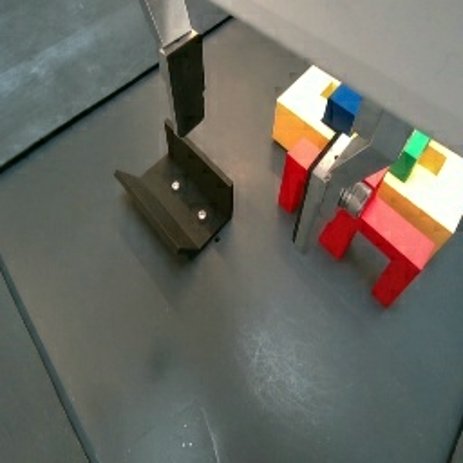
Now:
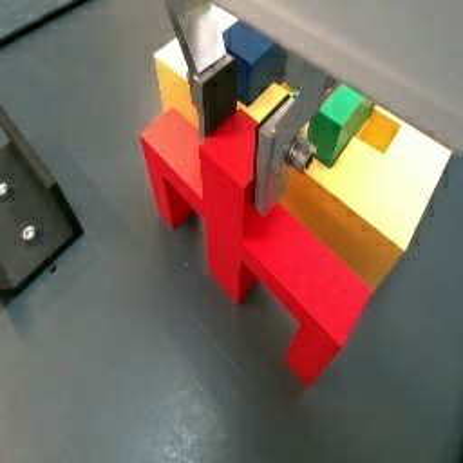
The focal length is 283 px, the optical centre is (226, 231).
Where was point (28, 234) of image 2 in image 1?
[201, 215]
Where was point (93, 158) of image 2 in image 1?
[226, 167]
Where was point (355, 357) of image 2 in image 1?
[416, 299]
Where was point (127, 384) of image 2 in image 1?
[279, 308]
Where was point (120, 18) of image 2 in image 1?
[222, 60]
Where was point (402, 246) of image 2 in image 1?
[451, 230]
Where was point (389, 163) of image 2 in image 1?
[440, 181]
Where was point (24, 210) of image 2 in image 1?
[191, 201]
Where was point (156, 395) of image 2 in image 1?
[298, 314]
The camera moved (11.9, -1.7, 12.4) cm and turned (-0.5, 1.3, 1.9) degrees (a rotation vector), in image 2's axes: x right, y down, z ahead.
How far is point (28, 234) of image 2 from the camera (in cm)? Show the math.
Match in image 1: (201, 215)
Lens distortion: small
With the camera's turn undone = (201, 215) rotated by (0.5, -1.3, -1.9) degrees = (194, 213)
Disparity in x = 194 - 28 = 166 px
Pixels from centre = 194 - 226 = -32 px
Depth = (focal length * move right - pixels from centre * move ahead) / disparity = (283 * 11.9 - (-32) * 12.4) / 166 = (3367.7 - (-396.8)) / 166 = 3764.5 / 166 = 22.7 cm
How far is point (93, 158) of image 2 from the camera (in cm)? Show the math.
Match in image 1: (226, 167)
Lens distortion: small, but non-square pixels can throw off triangulation
Estimated depth ≈ 27.2 cm
